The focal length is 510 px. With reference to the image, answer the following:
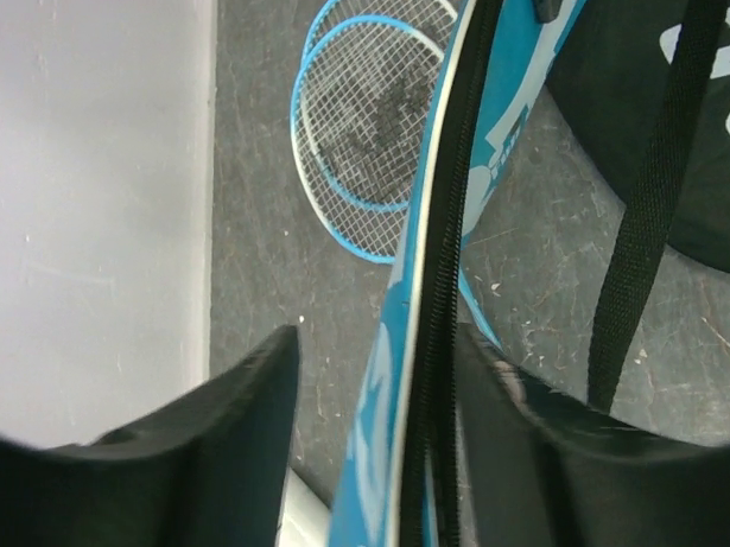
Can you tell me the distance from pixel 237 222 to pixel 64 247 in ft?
0.600

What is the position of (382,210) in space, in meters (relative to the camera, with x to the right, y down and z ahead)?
(0.018, -0.062, 0.504)

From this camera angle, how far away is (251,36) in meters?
0.607

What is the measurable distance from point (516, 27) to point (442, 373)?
0.485ft

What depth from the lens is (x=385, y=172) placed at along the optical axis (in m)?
0.502

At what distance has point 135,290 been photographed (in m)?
0.605

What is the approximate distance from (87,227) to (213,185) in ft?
0.503

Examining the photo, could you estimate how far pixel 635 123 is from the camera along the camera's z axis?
35.9 cm

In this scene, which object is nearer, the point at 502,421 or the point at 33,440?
the point at 502,421

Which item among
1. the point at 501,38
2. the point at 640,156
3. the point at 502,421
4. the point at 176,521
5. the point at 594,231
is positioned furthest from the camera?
the point at 594,231

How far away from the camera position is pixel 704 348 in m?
0.367

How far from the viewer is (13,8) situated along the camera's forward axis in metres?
0.487

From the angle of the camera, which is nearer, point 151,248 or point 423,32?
point 423,32

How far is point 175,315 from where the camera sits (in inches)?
25.49

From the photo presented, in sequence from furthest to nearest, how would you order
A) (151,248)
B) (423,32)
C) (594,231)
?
1. (151,248)
2. (423,32)
3. (594,231)

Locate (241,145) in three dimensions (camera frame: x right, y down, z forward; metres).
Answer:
(-0.148, -0.154, 0.620)

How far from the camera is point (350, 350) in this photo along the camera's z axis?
1.768 feet

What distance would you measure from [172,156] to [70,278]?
18.7 cm

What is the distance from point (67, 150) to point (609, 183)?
517 millimetres

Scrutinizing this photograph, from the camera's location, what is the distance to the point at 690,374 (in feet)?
1.223

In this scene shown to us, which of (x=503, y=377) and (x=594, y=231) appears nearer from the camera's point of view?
(x=503, y=377)

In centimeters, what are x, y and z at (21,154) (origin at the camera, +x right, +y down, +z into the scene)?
(-32.9, -11.4, 50.0)

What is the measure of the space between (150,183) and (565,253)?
46.8cm
